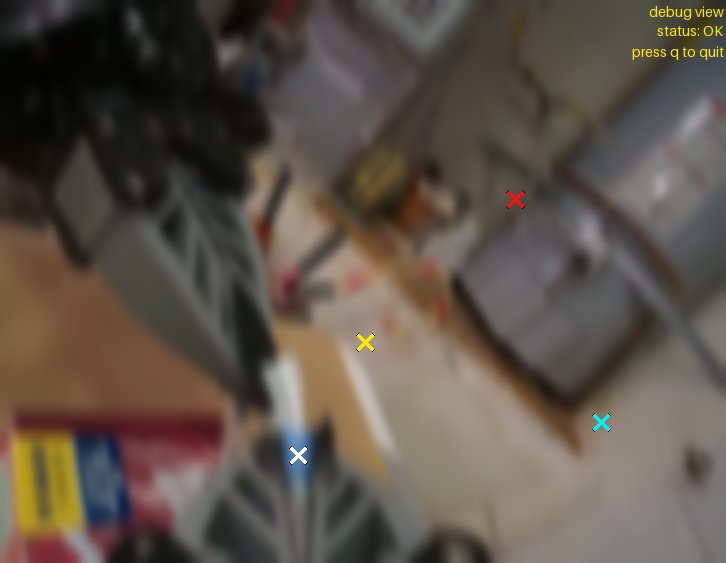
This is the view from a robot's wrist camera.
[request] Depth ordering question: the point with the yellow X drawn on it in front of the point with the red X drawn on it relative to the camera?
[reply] Yes
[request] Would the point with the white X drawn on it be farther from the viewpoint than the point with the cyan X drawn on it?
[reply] No
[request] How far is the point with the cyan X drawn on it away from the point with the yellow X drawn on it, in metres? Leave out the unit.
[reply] 0.83
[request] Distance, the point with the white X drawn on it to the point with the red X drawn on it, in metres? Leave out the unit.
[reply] 1.66
